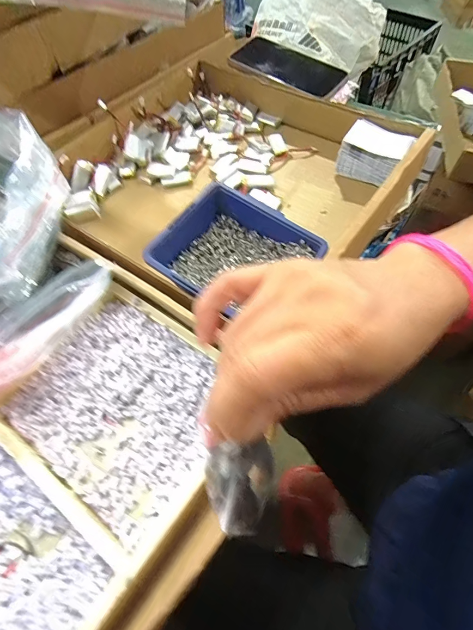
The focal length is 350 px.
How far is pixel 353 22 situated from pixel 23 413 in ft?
4.253

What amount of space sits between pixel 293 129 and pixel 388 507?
51.0cm

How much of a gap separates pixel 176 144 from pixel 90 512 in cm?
45.1

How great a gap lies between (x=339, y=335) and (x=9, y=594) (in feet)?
0.953

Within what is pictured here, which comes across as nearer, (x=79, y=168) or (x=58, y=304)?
(x=58, y=304)

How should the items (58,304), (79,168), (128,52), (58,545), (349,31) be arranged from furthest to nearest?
(349,31)
(128,52)
(79,168)
(58,304)
(58,545)

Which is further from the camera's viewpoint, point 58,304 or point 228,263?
point 228,263

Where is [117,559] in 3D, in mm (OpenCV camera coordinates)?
(-82, 169, 238)

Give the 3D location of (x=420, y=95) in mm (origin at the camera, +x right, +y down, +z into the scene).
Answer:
(629, -750, 1178)

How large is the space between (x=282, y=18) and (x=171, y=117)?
32.55 inches

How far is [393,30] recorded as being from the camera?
1473 mm

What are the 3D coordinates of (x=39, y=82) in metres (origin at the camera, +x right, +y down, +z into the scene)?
(-0.243, -0.287, 0.426)

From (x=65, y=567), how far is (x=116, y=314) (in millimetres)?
201

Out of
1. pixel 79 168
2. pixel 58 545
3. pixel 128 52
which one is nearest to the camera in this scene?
pixel 58 545

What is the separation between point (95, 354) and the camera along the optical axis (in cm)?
32.3

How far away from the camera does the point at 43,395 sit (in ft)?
1.009

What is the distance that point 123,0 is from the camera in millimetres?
342

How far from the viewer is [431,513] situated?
34.3 centimetres

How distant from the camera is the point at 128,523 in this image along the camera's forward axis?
0.258 meters

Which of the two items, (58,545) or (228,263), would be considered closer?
(58,545)

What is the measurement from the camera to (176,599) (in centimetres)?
21.5

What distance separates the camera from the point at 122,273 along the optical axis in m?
0.325

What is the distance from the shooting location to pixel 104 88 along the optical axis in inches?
19.38
